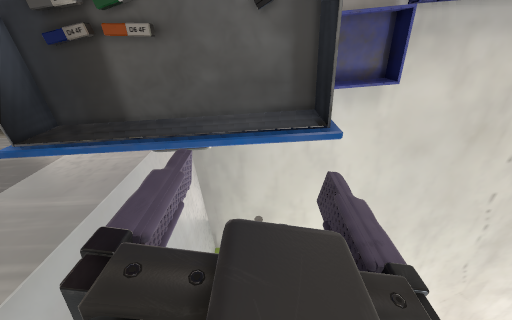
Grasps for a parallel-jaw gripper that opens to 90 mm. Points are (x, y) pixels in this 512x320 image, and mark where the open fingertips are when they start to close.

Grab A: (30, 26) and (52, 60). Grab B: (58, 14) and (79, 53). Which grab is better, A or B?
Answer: B

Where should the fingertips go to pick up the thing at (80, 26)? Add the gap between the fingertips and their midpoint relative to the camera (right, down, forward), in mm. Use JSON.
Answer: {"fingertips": [[63, 21], [77, 46]], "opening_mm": 44, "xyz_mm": [-363, -246, 425]}

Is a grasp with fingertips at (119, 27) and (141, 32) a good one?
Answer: No

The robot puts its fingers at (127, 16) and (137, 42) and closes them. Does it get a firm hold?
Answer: Yes

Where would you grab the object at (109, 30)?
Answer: [[127, 17], [133, 41]]

